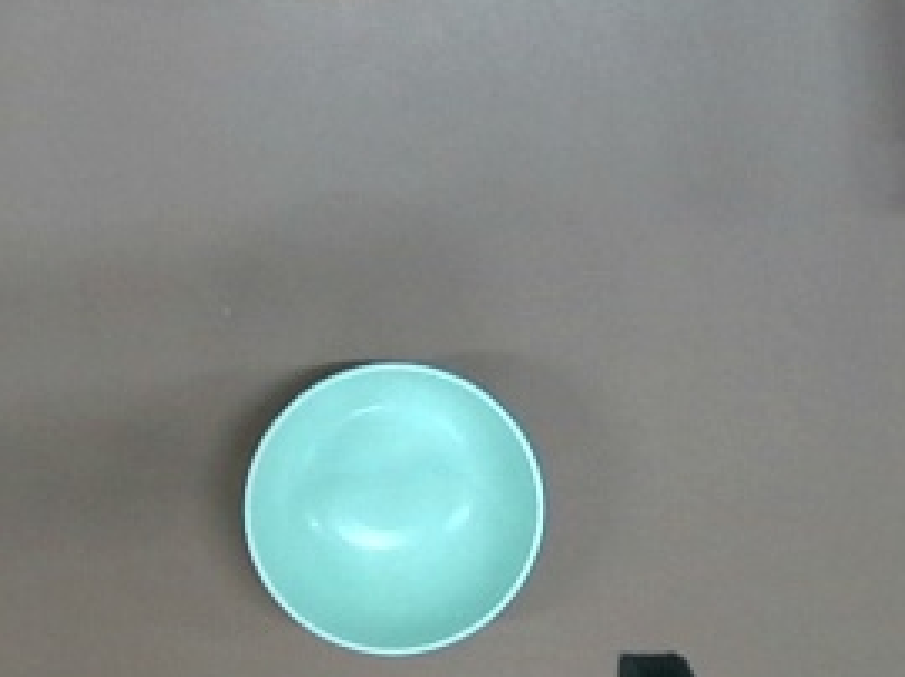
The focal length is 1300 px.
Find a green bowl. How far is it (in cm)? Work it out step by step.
Position in the image: (393, 514)
Edge pixels: (246, 511), (541, 511)
Size in pixels = 541 - 246 = 295 px
True size ~ 13.7 cm
Depth = focal length * true size / size in pixels = 1300 * 13.7 / 295 = 60.4 cm
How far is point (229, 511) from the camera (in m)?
0.64
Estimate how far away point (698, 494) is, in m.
0.64
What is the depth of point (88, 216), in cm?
62.6
